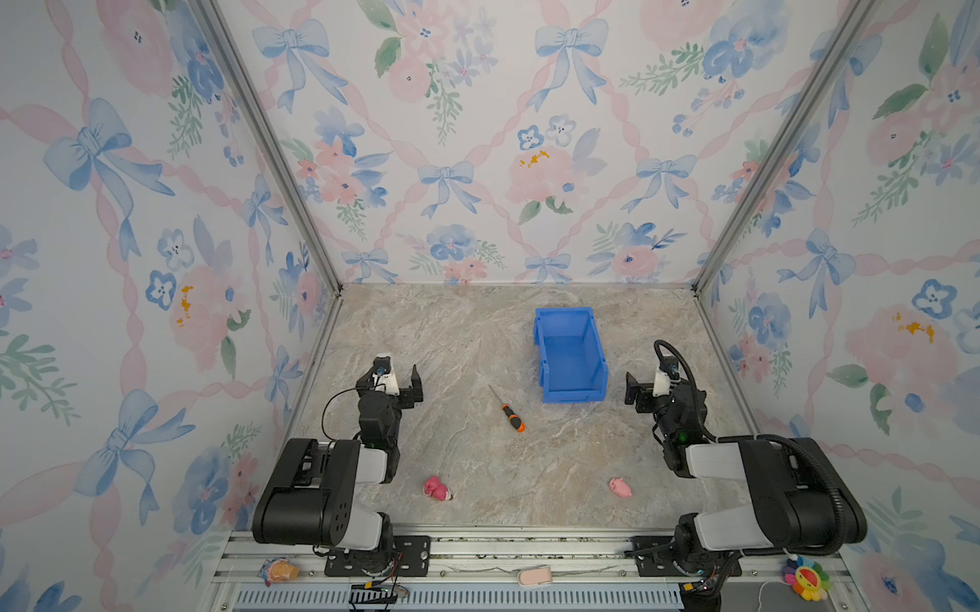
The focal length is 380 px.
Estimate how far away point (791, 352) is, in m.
0.888
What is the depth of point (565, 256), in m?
1.174
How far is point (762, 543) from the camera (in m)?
0.509
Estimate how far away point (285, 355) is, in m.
0.988
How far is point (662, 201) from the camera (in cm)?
102.9
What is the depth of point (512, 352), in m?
1.067
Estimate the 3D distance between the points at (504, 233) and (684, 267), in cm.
59.4
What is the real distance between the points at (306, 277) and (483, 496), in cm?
77.8
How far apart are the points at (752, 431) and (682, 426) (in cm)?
37.1
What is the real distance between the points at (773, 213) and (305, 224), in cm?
120.9
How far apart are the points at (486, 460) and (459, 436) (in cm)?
8.9
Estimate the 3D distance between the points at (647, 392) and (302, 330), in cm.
92.6
